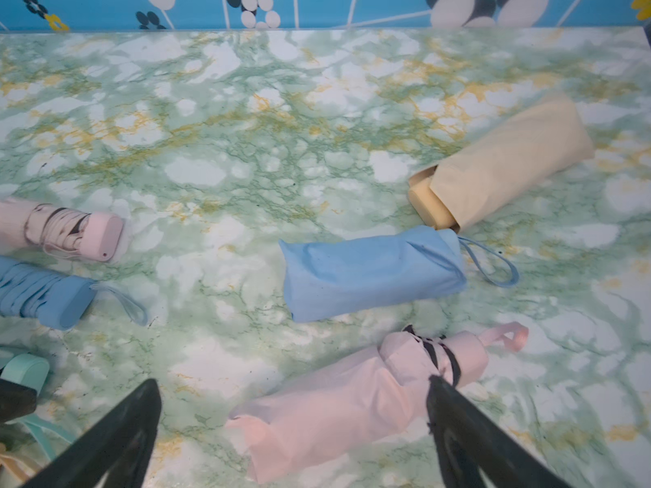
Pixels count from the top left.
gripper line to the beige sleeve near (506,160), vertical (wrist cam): 3.2 cm up
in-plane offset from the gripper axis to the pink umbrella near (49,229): 26.6 cm to the left, 3.8 cm down
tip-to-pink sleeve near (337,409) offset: 3.7 cm to the right, 10.9 cm down, 6.7 cm forward
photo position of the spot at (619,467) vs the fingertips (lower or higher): lower
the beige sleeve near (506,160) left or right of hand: right
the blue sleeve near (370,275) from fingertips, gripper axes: 7.3 cm to the right, 4.6 cm down, 14.0 cm forward
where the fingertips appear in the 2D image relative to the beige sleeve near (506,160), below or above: below
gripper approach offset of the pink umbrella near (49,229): 21.0 cm
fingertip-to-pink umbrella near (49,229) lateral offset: 26.6 cm to the left
